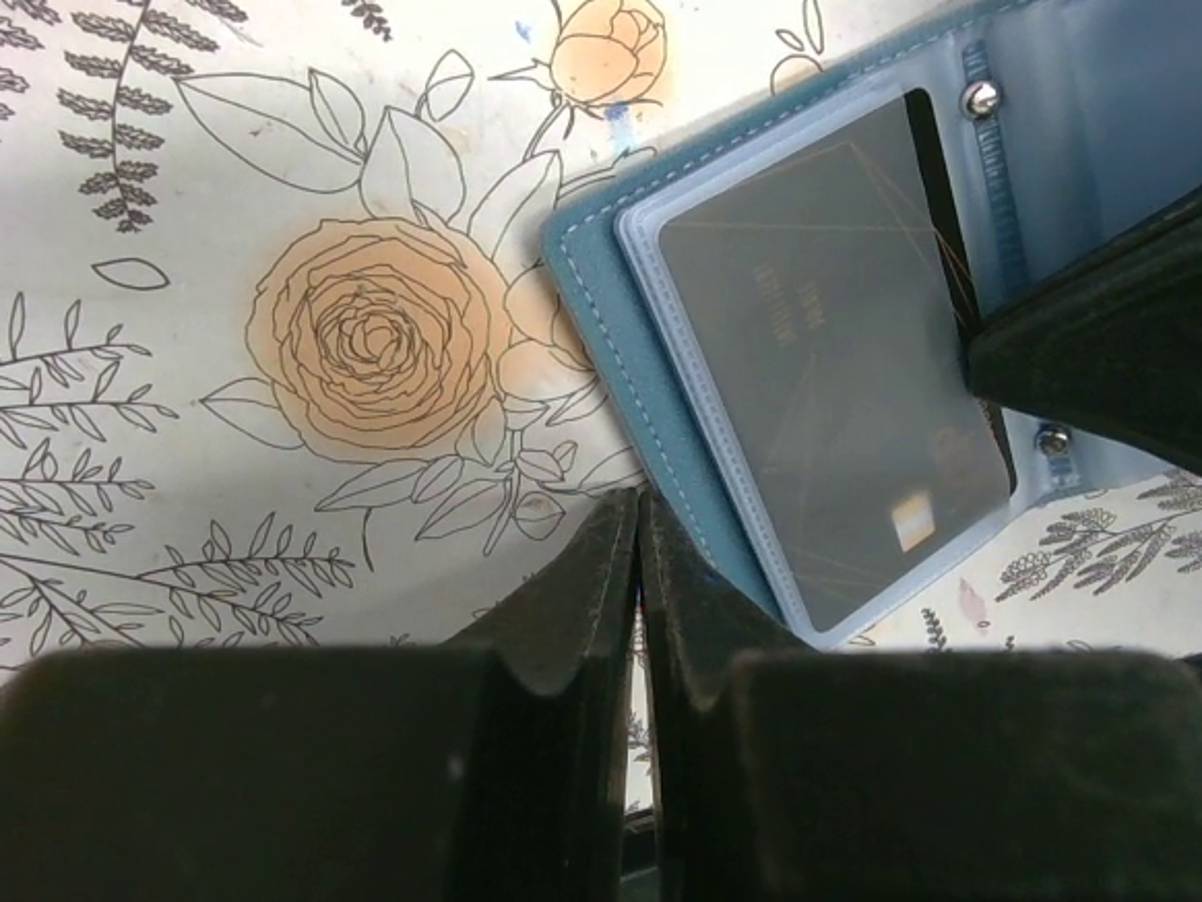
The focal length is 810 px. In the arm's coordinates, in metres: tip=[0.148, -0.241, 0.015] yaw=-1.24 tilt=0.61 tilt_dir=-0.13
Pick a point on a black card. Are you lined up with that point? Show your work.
Black card: at (818, 273)
Spot straight below the gripper: (631, 506)
Offset right in the picture ≈ 0.028 m
Offset up in the picture ≈ 0.044 m
Picture right, in the arm's axes = (cos(yaw), sin(yaw)) = (cos(-1.24), sin(-1.24)) = (0.325, -0.946)
Picture up, in the arm's axes = (-sin(yaw), cos(yaw)) = (0.946, 0.325)
Move = offset right × picture right + offset up × picture up = 0.028 × (0.325, -0.946) + 0.044 × (0.946, 0.325) = (0.051, -0.012) m
New position = tip + move = (0.148, -0.241) + (0.051, -0.012) = (0.199, -0.253) m
Length of the move = √(0.051² + (-0.012)²) = 0.052 m
Lined up (within 0.02 m)? 0.052 ≥ 0.02, so no
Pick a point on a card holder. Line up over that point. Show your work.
Card holder: at (1163, 54)
Spot straight below the gripper: (631, 506)
Offset right in the picture ≈ 0.092 m
Offset up in the picture ≈ 0.080 m
Picture right, in the arm's axes = (cos(yaw), sin(yaw)) = (cos(-1.24), sin(-1.24)) = (0.325, -0.946)
Picture up, in the arm's axes = (-sin(yaw), cos(yaw)) = (0.946, 0.325)
Move = offset right × picture right + offset up × picture up = 0.092 × (0.325, -0.946) + 0.080 × (0.946, 0.325) = (0.106, -0.061) m
New position = tip + move = (0.148, -0.241) + (0.106, -0.061) = (0.254, -0.302) m
Length of the move = √(0.106² + (-0.061)²) = 0.122 m
Lined up before the move (within 0.02 m)? 0.122 ≥ 0.02, so no
